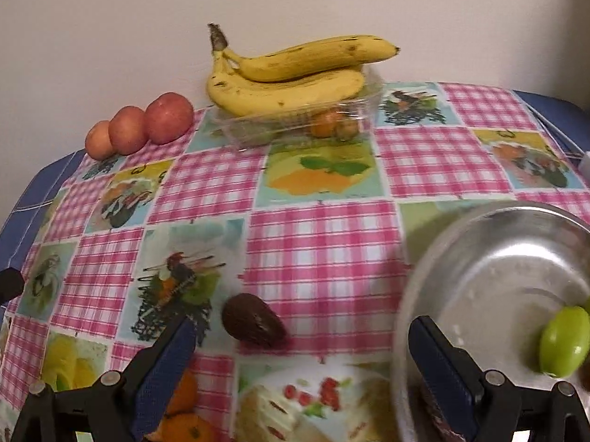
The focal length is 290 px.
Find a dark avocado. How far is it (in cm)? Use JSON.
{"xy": [252, 321], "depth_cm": 17.4}
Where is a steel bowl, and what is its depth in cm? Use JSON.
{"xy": [512, 246], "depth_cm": 18.4}
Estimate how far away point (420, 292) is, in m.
0.160
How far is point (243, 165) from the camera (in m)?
0.305
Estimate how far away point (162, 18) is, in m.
0.301
